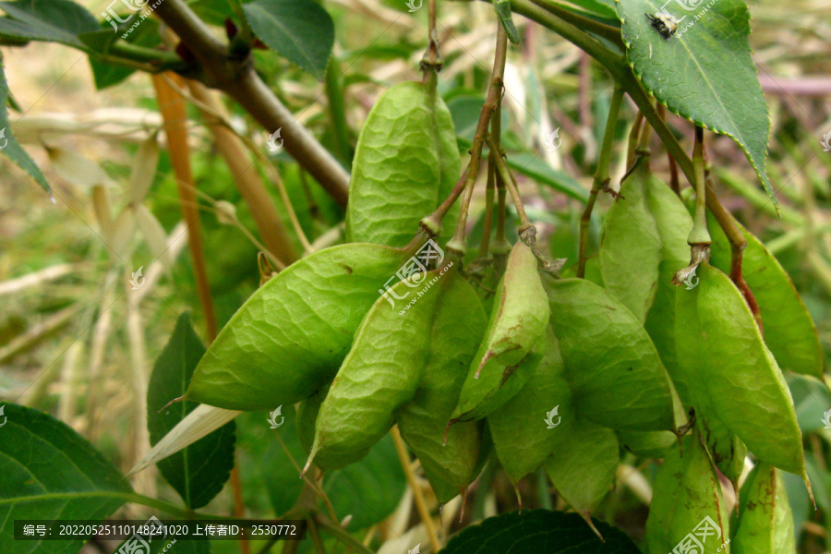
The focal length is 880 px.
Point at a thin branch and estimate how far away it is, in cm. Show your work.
Position in the image: (482, 134)
Edge pixels: (456, 250), (504, 29)
Apparent size = √((504 - 456)² + (250 - 29)²) = 226 px
Actual size ≈ 2.6 cm
Depth = focal length · actual size / apparent size = 880 · 2.6 / 226 = 10.1 cm
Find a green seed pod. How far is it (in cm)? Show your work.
Position in the image: (446, 391)
Edge pixels: (439, 499), (457, 272)
Apparent size = √((457 - 439)² + (499 - 272)²) = 228 px
Actual size ≈ 2.5 cm
Depth = focal length · actual size / apparent size = 880 · 2.5 / 228 = 9.6 cm
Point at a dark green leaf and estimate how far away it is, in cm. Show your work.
Position in the image: (206, 451)
Edge pixels: (182, 314), (202, 504)
Apparent size = √((202 - 182)² + (504 - 314)²) = 191 px
Actual size ≈ 2.6 cm
Depth = focal length · actual size / apparent size = 880 · 2.6 / 191 = 12.0 cm
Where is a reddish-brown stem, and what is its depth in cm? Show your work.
Position in the image: (734, 251)
Edge pixels: (708, 183), (762, 331)
Apparent size = √((762 - 708)² + (331 - 183)²) = 158 px
Actual size ≈ 1.7 cm
Depth = focal length · actual size / apparent size = 880 · 1.7 / 158 = 9.5 cm
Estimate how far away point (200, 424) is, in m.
0.113
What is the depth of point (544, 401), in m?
0.097
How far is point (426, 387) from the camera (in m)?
0.096
